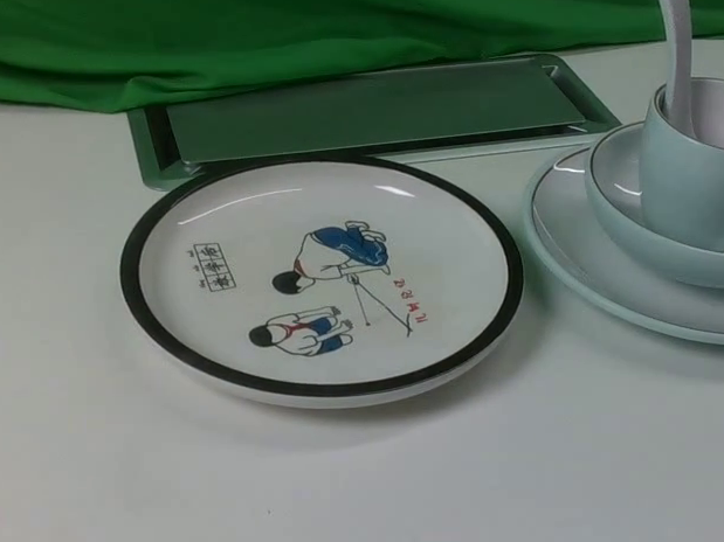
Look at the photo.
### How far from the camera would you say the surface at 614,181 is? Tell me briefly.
Roughly 0.557m from the viewpoint.

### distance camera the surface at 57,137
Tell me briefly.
Around 0.637m.

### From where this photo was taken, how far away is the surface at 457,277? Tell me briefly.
It's roughly 0.529m from the lens.

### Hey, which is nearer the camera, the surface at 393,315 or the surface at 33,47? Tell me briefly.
Should be the surface at 393,315.

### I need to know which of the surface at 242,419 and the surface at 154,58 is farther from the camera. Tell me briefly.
The surface at 154,58 is farther.

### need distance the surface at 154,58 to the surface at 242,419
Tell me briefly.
Close to 0.301m.

